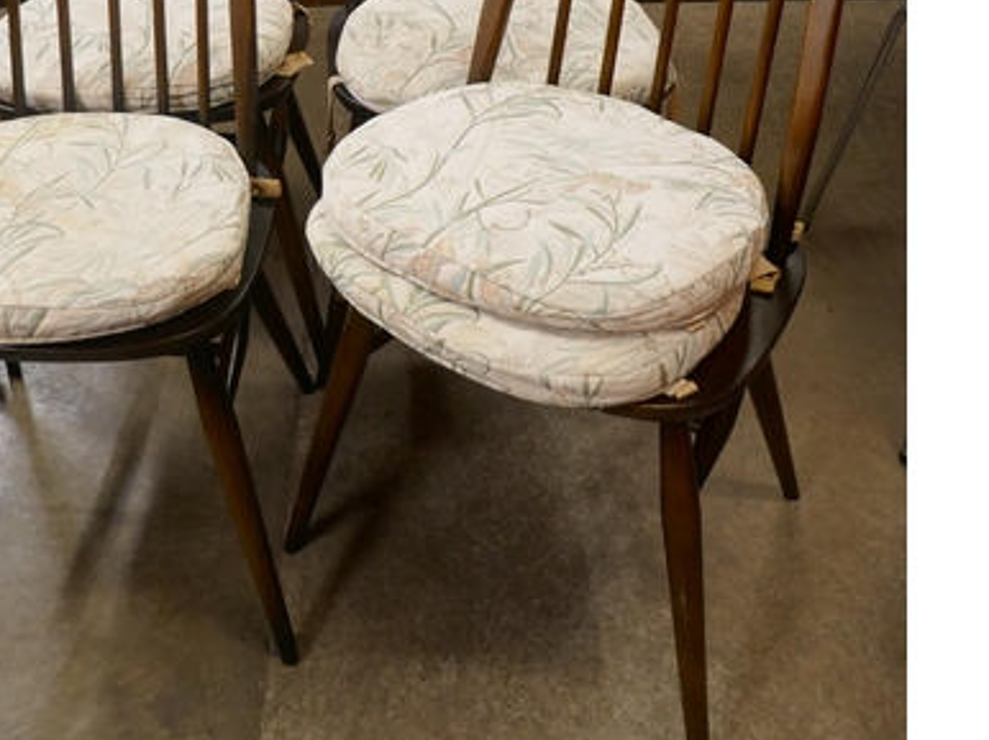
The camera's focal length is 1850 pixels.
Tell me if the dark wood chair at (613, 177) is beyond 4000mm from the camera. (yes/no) No
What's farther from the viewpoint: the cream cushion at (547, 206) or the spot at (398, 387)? spot at (398, 387)
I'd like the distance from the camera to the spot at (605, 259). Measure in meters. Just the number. 1.477
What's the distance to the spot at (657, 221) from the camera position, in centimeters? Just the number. 151.6
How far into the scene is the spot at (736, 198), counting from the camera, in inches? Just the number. 61.1
